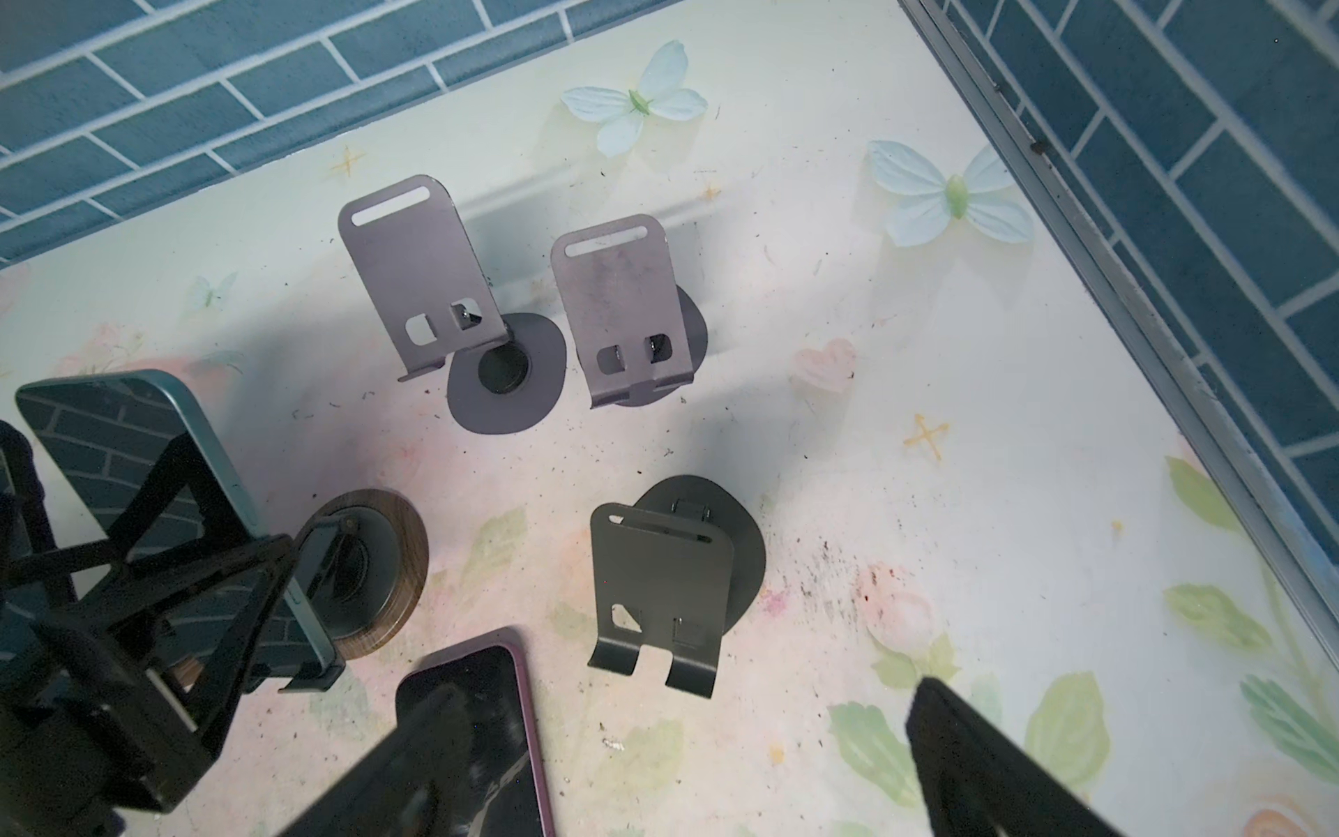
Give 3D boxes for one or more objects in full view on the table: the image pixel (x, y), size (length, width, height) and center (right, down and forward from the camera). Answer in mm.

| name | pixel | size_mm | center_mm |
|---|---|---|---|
| black metal phone stand | [675, 569] | [97, 71, 88] | [6, 66, 218] |
| black metal phone stand | [411, 249] | [84, 77, 105] | [-118, -50, 274] |
| black metal phone stand | [639, 337] | [70, 68, 82] | [-16, -44, 267] |

